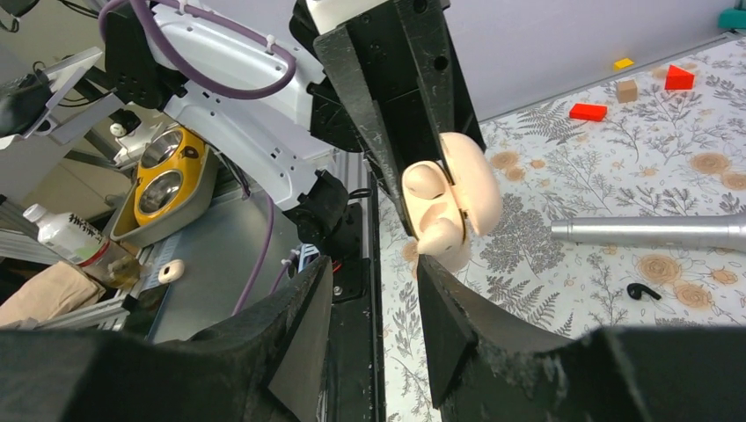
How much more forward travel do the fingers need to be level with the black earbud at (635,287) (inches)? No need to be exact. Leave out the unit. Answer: 5
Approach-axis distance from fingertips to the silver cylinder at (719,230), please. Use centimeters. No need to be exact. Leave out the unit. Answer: 16
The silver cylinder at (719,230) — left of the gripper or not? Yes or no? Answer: No
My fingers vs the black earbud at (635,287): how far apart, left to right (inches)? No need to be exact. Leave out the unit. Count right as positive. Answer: 11
